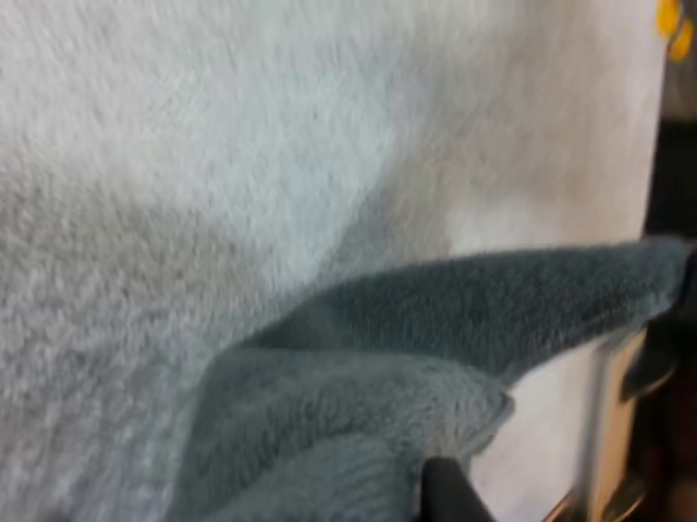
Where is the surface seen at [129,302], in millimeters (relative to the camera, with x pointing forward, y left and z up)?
(188, 66, -8)

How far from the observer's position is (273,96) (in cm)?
21.5

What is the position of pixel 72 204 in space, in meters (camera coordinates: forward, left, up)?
(0.169, 0.073, 0.017)

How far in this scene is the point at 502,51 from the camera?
32.8 centimetres

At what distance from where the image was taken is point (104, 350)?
184 mm

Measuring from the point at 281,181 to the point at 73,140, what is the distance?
7.4 cm

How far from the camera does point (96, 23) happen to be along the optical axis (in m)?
0.164

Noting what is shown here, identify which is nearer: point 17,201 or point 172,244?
point 17,201

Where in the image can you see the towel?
(359, 413)

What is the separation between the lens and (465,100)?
31.0cm

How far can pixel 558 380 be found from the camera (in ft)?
1.622

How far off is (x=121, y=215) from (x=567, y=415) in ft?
1.429

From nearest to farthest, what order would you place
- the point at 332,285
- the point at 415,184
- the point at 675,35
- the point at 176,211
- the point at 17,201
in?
the point at 17,201 → the point at 176,211 → the point at 332,285 → the point at 415,184 → the point at 675,35

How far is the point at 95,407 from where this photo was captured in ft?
0.611

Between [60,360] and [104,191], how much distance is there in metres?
0.046

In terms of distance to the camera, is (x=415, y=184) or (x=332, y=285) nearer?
(x=332, y=285)

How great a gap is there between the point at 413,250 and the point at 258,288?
96mm

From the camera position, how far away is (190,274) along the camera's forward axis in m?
0.203
